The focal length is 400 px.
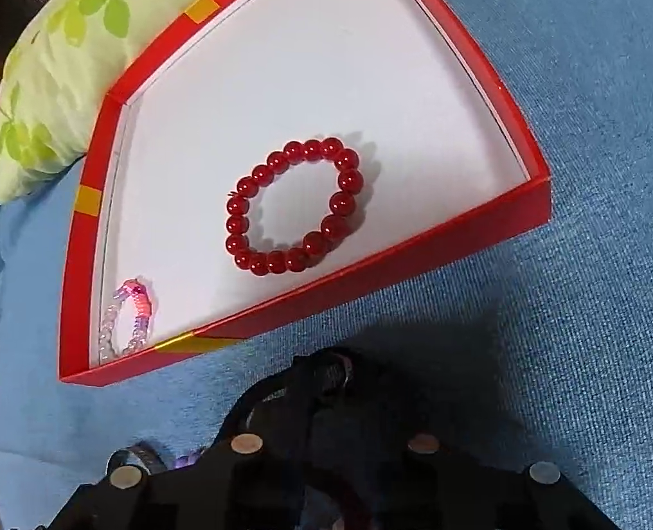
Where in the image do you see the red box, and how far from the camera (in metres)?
(387, 272), 0.119 metres

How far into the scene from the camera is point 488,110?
5.06 inches

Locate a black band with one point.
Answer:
(252, 400)

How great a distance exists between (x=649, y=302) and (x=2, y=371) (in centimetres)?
58.6

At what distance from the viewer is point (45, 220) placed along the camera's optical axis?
39.3cm

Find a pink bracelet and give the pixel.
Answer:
[133, 300]

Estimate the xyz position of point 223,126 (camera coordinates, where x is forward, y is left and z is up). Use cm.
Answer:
(21.0, 5.8, 7.9)

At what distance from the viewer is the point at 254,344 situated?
0.157 m

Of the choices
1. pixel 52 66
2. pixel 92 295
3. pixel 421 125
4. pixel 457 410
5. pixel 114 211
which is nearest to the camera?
pixel 457 410

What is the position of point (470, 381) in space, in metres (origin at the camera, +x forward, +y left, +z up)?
(0.110, -0.043, -0.035)

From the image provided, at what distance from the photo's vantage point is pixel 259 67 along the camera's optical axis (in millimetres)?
211

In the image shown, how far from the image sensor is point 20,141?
1.056 feet

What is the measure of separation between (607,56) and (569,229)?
8.3 cm

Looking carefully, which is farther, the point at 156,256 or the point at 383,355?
the point at 156,256

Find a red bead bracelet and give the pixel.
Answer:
(252, 185)

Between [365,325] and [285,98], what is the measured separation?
123mm

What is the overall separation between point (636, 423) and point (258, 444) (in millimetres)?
102

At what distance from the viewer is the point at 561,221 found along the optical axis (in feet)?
0.358

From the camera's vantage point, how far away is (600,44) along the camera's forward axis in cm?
11.6

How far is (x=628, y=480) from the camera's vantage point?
0.074m

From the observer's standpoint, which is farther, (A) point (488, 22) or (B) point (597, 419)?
(A) point (488, 22)
